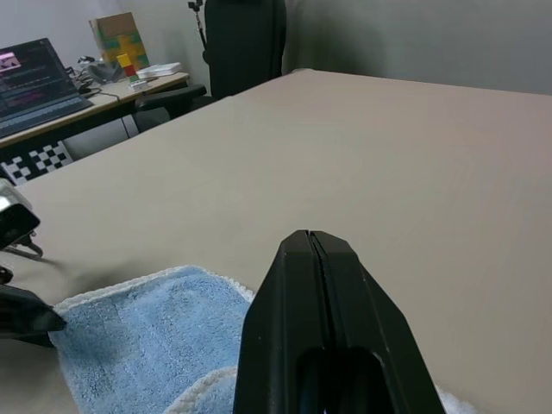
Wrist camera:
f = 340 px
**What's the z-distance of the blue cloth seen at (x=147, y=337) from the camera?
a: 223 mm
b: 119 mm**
a: 223 mm

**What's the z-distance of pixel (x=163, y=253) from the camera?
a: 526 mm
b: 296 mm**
b: 296 mm

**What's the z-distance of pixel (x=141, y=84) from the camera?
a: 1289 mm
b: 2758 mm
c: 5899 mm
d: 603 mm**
a: 1289 mm

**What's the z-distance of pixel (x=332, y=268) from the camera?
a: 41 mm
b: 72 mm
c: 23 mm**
b: 72 mm

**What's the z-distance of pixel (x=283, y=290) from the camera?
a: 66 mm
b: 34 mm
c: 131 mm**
a: 66 mm

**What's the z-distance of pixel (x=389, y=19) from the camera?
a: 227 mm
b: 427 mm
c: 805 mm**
c: 805 mm

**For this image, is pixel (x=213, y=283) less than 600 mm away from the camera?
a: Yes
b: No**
a: Yes

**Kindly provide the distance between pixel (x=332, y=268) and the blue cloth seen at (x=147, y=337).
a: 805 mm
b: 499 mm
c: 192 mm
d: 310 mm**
c: 192 mm

